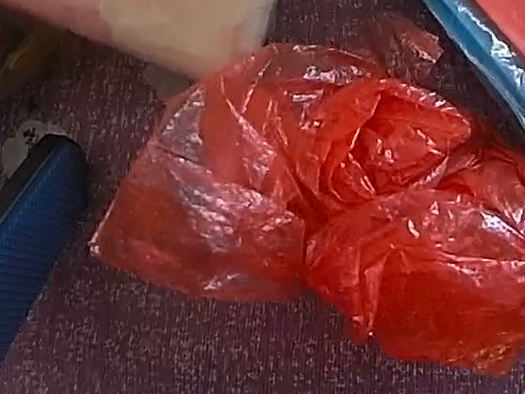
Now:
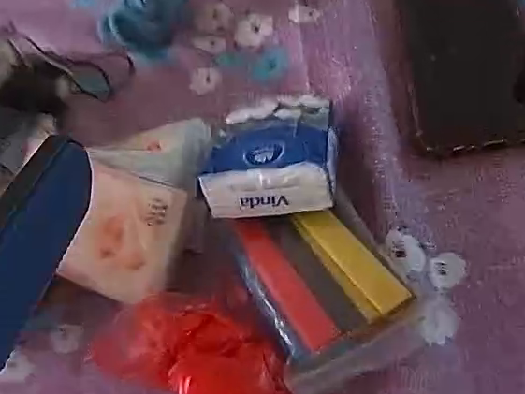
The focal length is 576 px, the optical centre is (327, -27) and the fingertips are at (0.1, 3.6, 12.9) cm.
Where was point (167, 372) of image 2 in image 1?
[304, 251]
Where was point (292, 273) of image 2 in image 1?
out of view
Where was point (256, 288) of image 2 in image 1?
[467, 24]
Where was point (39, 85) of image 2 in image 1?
out of view
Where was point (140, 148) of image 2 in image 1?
out of view
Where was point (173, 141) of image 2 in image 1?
out of view
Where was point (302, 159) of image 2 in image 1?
out of view
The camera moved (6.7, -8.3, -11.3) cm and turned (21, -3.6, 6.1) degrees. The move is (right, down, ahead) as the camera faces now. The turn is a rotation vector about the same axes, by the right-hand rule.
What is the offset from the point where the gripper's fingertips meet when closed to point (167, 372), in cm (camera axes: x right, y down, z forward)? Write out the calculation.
Match in image 1: (304, 251)
Lens distortion: too large to triangulate
Depth by eye ≈ 16.9 cm
Right of the camera ≈ -5.9 cm
Down from the camera ≈ 14.7 cm
From the fingertips = (right, down, depth) - fingertips = (-5.9, 14.7, 16.9) - (0.1, 3.6, 12.9) = (-6.0, 11.1, 4.0) cm
Between the fingers? no
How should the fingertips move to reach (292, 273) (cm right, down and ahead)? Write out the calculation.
Match in image 1: out of view, so can't triangulate
Depth by eye ≈ 21.1 cm
Right of the camera ≈ -1.4 cm
Down from the camera ≈ 12.2 cm
From the fingertips = (right, down, depth) - fingertips = (-1.4, 12.2, 21.1) - (0.1, 3.6, 12.9) = (-1.5, 8.6, 8.2) cm
Between the fingers? no
